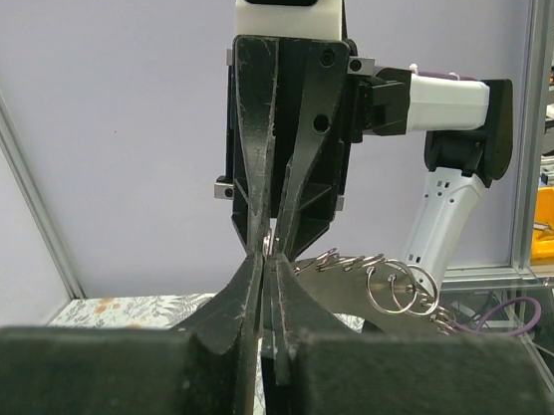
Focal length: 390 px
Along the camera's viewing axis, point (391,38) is 655 millimeters out.
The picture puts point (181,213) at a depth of 860 millimeters.
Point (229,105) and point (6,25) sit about 802 millimeters from each other.
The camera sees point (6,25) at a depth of 743 millimeters.
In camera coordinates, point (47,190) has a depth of 885 millimeters.
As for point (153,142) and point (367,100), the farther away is point (153,142).
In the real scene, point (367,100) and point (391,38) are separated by 425 millimeters, point to point.
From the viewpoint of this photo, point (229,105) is 197 millimeters away.
